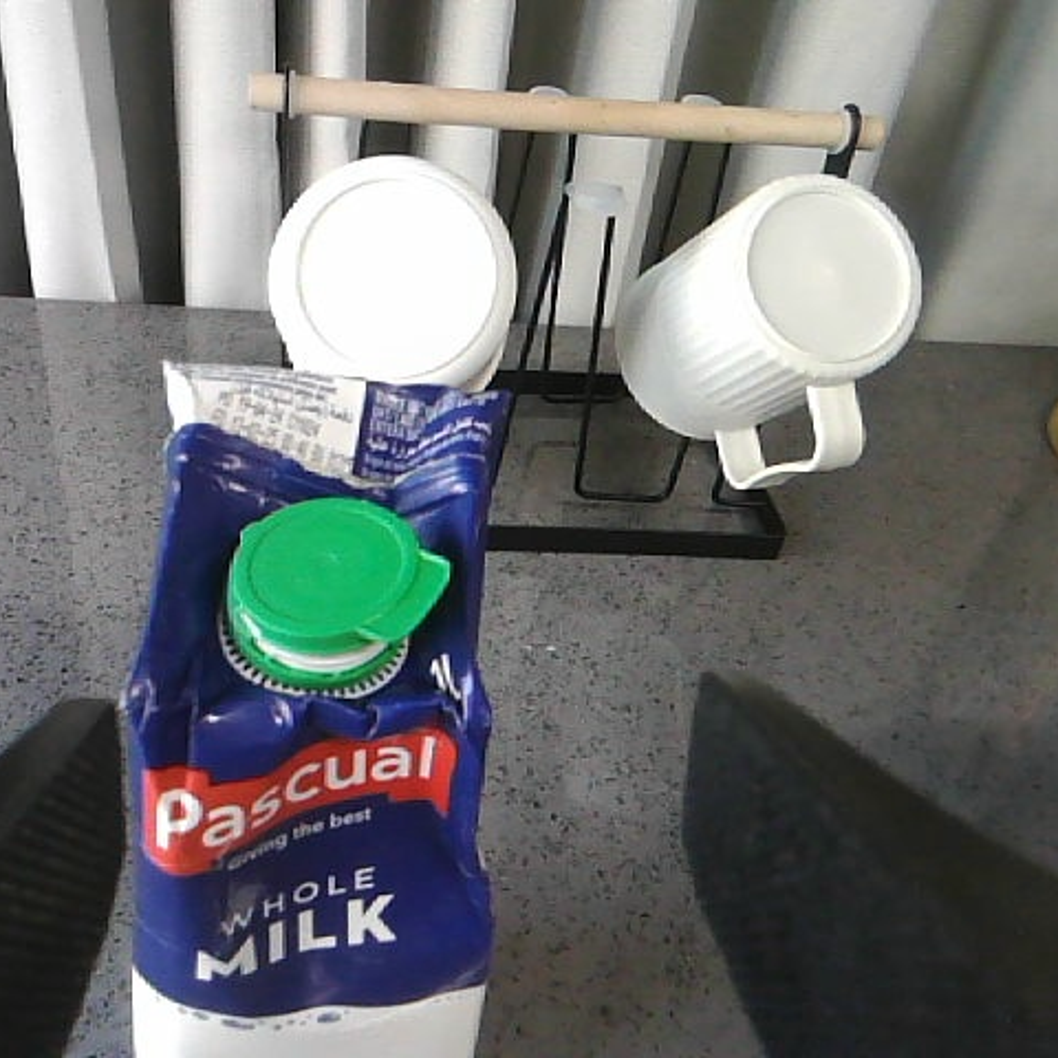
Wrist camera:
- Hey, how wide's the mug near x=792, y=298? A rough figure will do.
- The breadth of the mug near x=792, y=298 is about 0.11 meters.
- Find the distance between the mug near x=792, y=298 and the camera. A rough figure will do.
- Seen from the camera, the mug near x=792, y=298 lies at a depth of 0.37 meters.
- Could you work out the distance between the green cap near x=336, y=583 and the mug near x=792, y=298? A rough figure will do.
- A string stretched from the green cap near x=336, y=583 to the mug near x=792, y=298 would measure 0.26 meters.
